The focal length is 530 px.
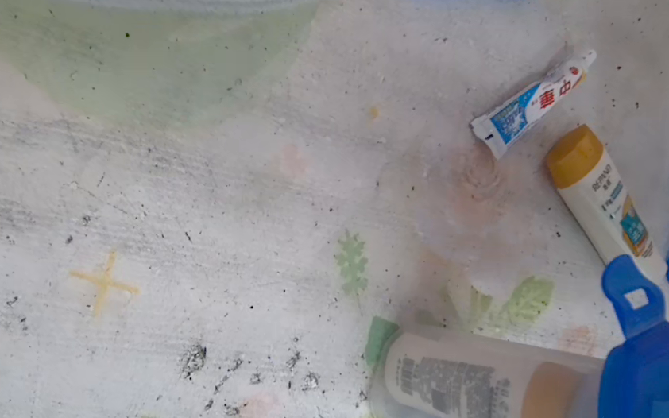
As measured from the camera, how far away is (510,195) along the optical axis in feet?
1.253

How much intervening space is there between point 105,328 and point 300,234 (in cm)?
11.4

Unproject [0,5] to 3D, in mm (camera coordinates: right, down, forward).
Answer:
(-149, -85, 227)

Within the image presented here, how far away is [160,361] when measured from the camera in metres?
0.255

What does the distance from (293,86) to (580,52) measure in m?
0.232

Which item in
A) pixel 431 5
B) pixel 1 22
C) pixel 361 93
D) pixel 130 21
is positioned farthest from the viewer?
pixel 431 5

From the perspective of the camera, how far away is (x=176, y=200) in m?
0.264

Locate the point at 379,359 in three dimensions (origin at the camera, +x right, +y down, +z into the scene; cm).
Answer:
(2.5, 8.5, 32.0)

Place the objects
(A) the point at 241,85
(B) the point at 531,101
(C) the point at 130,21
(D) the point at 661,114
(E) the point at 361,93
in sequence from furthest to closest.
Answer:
1. (D) the point at 661,114
2. (B) the point at 531,101
3. (E) the point at 361,93
4. (A) the point at 241,85
5. (C) the point at 130,21

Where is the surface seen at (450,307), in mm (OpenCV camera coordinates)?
(72, 60, 352)

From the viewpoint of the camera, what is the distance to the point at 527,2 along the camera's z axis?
0.395 metres

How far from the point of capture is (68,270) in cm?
23.6

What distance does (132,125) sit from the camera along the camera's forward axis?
0.255 metres

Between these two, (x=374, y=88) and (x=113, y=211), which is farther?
(x=374, y=88)

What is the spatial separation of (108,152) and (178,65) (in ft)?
0.181

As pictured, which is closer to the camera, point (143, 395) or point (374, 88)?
point (143, 395)

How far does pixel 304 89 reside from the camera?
0.305 m

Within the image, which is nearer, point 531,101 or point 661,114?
point 531,101

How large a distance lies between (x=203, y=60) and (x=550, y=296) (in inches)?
11.10

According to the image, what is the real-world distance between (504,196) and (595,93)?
0.113 metres

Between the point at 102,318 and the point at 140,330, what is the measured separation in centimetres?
1.9

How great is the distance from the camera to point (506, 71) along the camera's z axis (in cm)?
38.4

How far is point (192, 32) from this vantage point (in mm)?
273
